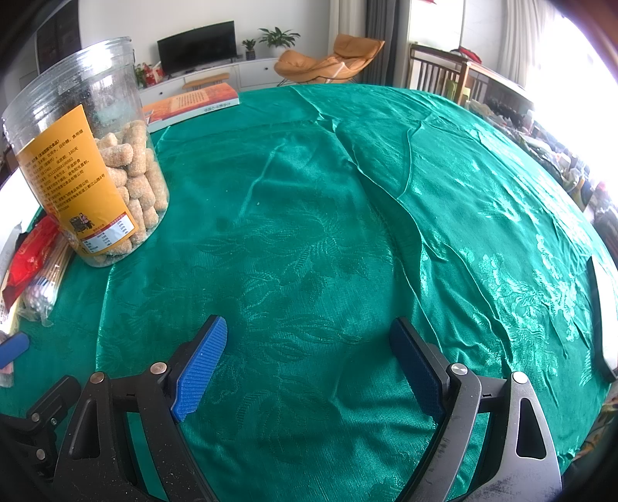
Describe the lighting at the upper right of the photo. Very bright and overexposed
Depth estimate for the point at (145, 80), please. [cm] I'd estimate 166.0 centimetres.
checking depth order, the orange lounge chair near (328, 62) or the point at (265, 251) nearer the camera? The point at (265, 251), it seems.
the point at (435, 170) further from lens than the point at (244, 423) Yes.
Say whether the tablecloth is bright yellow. No, the tablecloth is green.
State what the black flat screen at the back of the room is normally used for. It is normally used for watching shows and other video.
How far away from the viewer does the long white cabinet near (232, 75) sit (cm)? I'd say 193.2 centimetres.
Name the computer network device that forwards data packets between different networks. A router
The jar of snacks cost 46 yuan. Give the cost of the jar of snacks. 46 yuan
